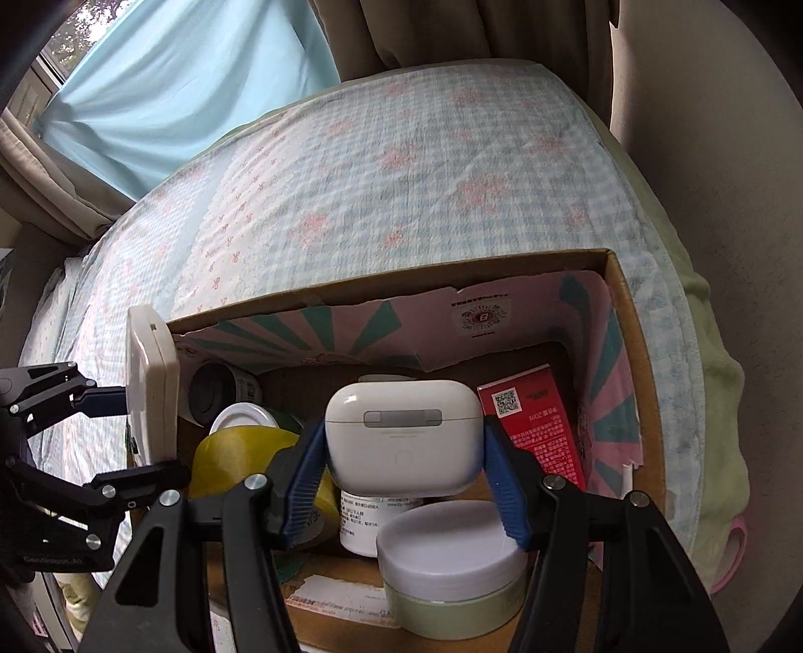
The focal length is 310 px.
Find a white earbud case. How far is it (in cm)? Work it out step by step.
Location: (404, 432)
Endpoints: (326, 438), (483, 438)
Span in pixels = 483 - 326 = 157 px
Physical span ≈ 5.5 cm
Distance from the camera = focal length · physical span / span in pixels = 310 · 5.5 / 157 = 10.9 cm
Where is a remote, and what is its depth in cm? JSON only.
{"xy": [153, 392], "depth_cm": 9.2}
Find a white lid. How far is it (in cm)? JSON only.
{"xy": [452, 563], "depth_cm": 9.2}
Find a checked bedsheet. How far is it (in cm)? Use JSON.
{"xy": [402, 150], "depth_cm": 29.7}
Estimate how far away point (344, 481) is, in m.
0.100
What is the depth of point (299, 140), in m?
0.378
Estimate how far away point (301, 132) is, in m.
0.387
